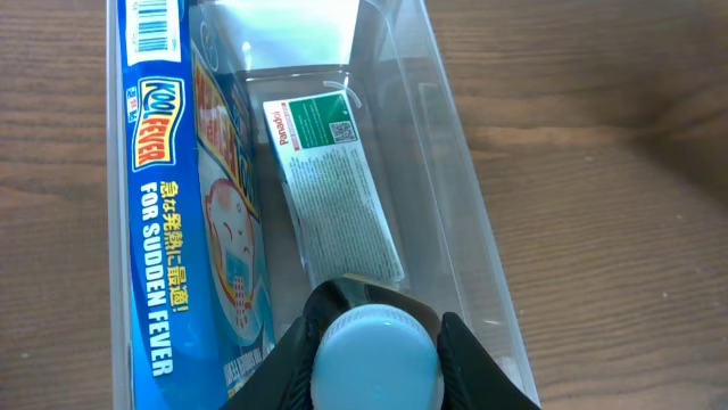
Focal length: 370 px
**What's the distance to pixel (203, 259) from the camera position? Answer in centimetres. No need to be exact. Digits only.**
11

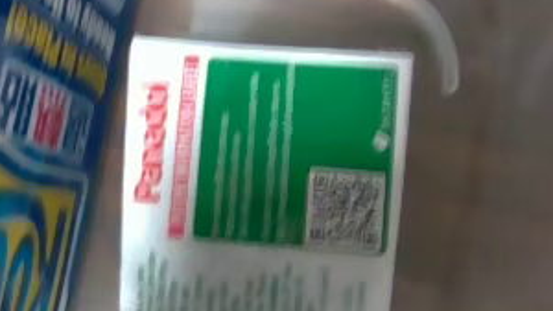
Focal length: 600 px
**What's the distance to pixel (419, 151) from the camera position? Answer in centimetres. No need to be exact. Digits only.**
14

